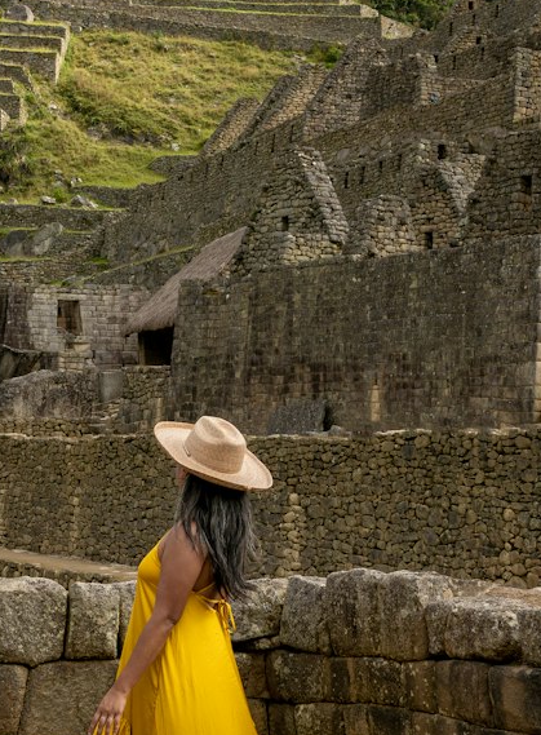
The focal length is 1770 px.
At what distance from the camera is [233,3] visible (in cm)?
7408

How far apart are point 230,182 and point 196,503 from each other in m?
29.6

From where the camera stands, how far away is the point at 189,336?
67.7ft

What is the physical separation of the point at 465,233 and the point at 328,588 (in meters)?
13.0

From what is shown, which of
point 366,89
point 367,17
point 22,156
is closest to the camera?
point 366,89

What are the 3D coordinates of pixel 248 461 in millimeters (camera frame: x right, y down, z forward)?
(-85, 360, 6788)

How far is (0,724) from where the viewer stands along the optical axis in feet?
23.8

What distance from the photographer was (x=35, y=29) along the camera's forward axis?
67577 mm

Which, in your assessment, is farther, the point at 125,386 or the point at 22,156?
the point at 22,156

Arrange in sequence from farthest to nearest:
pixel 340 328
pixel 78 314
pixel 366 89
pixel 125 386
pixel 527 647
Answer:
pixel 366 89
pixel 78 314
pixel 125 386
pixel 340 328
pixel 527 647

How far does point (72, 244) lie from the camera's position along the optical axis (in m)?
45.8

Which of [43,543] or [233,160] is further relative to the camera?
[233,160]

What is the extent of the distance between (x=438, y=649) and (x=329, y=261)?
1155 centimetres

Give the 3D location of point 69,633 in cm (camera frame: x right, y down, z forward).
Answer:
(-85, 112, 742)

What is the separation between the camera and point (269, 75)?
66.1m

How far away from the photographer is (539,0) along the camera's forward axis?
38.2 meters

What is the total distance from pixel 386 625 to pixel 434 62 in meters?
27.7

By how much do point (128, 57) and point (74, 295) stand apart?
39878 mm

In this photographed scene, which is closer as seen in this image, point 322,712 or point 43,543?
point 322,712

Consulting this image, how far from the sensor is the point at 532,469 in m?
12.5

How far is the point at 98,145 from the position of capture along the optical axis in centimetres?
5922

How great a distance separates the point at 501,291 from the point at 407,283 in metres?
1.57

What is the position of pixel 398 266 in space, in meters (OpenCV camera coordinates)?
(1.22, -0.97, 17.01)
